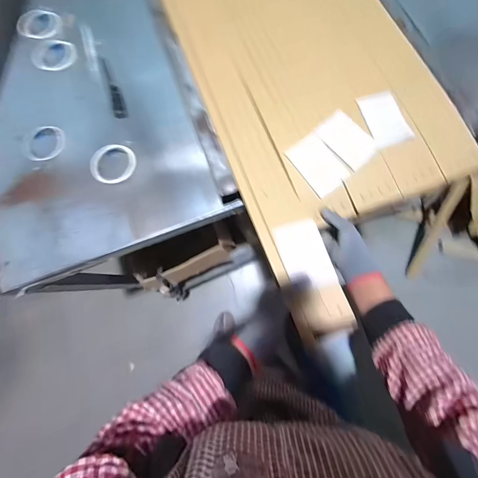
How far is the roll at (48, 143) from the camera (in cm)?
68.9
